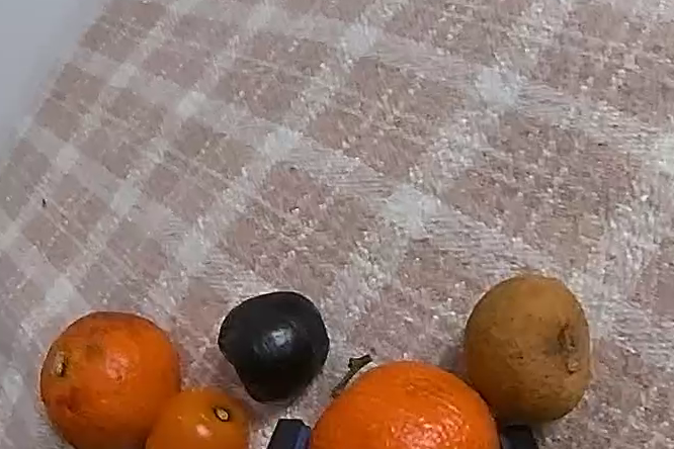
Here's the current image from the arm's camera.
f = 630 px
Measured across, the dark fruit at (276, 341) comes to 1 inch.
